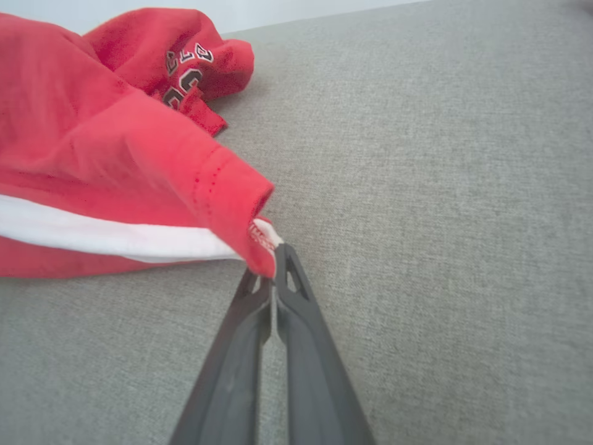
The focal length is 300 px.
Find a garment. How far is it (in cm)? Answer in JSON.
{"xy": [64, 178], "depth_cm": 13.7}
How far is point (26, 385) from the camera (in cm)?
15.1
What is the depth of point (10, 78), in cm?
13.4
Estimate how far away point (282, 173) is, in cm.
17.0
